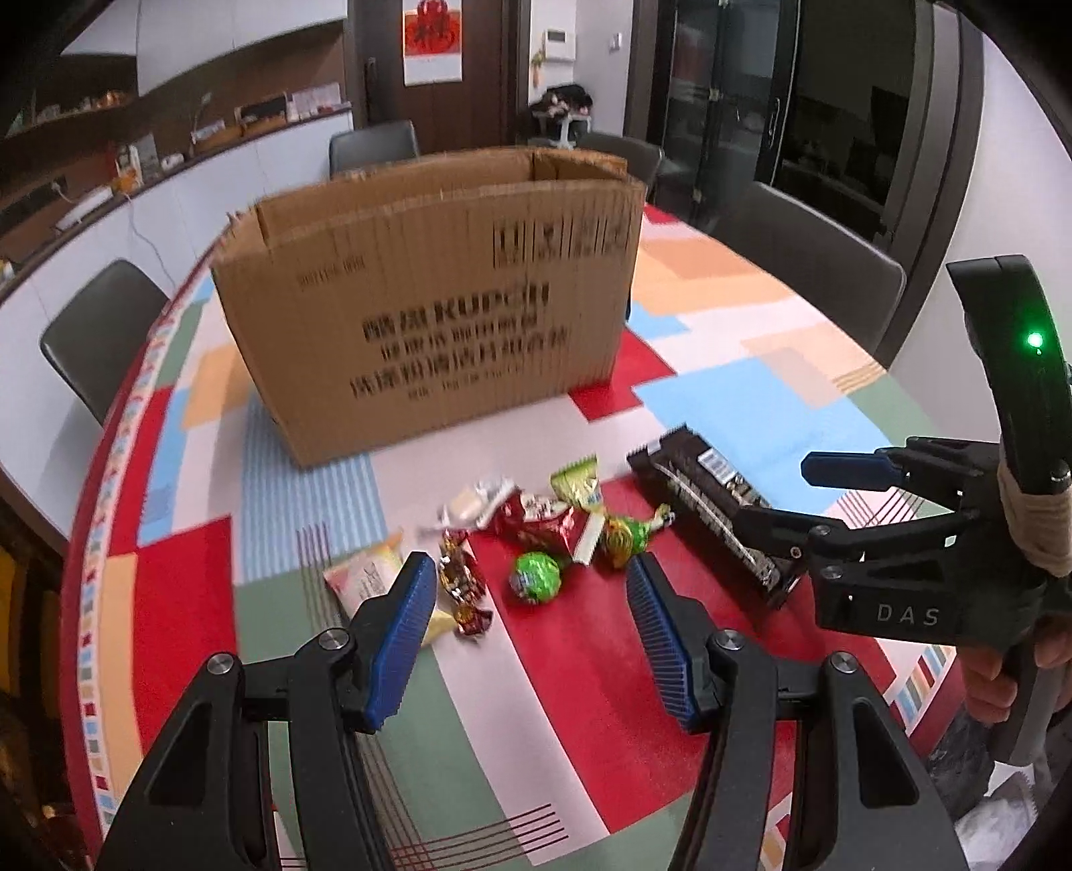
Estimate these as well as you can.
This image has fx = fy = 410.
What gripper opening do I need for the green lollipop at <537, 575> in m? 0.023 m
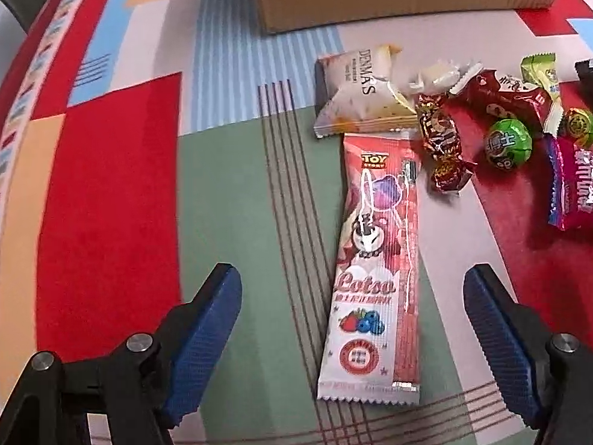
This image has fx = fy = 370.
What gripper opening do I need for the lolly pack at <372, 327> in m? 0.034 m
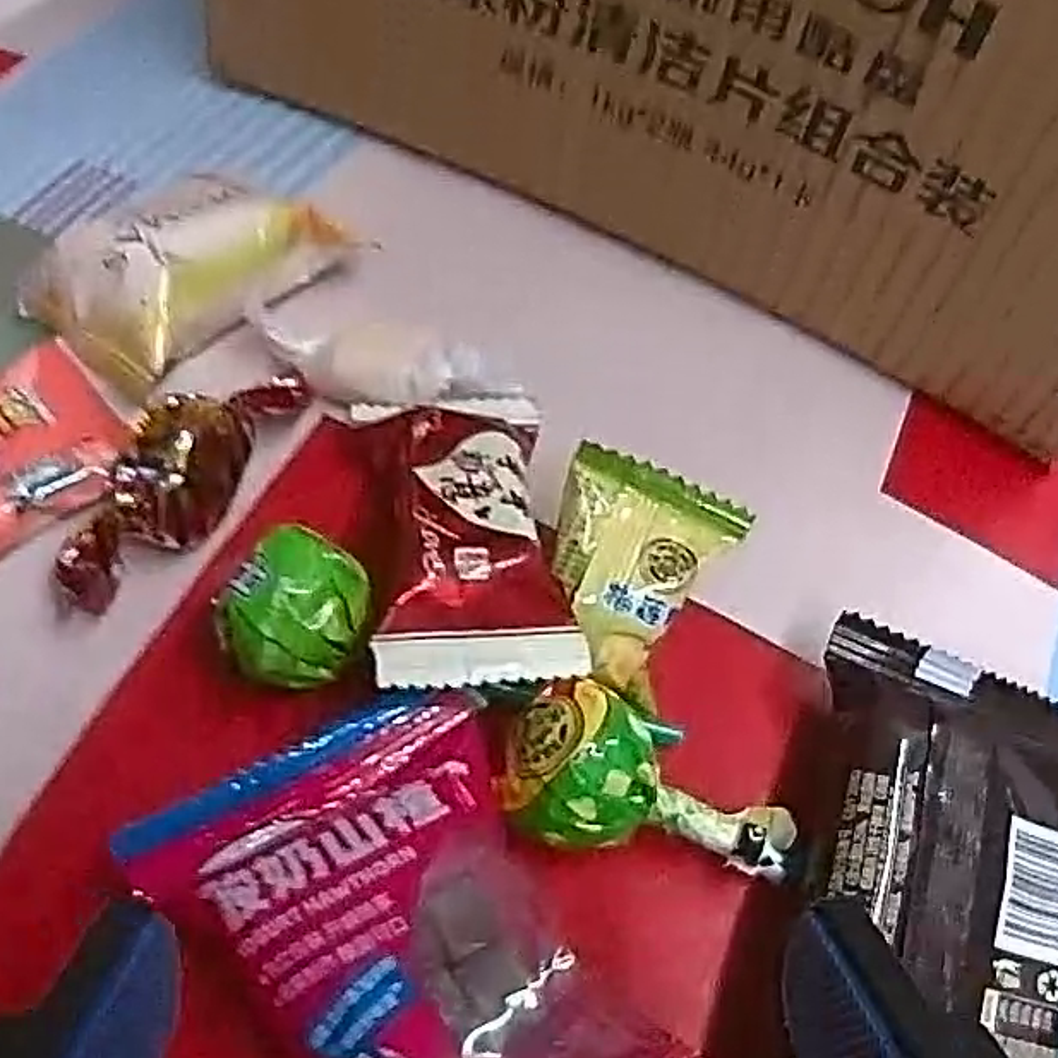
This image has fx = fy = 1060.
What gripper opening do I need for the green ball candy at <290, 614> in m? 0.021 m
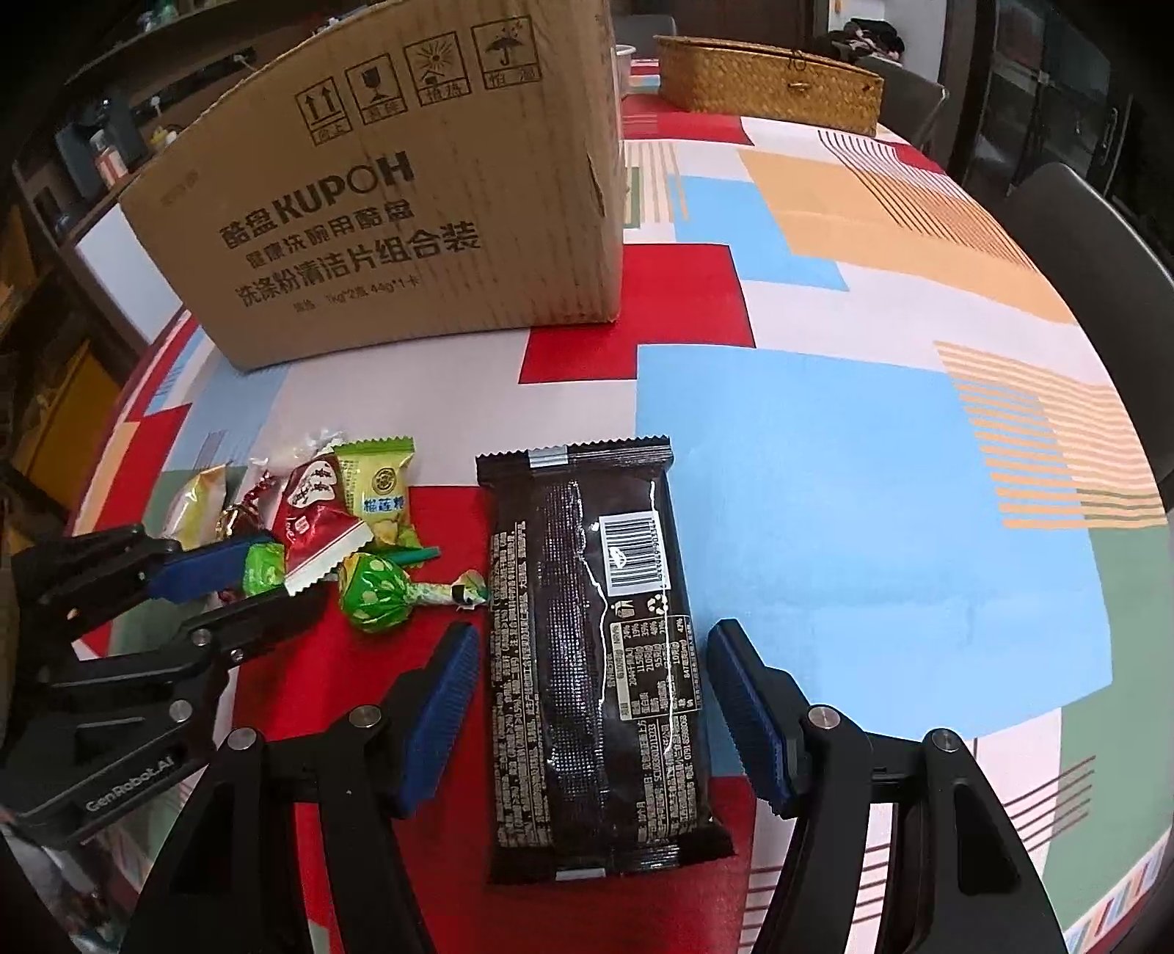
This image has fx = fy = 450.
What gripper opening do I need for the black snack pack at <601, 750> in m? 0.052 m
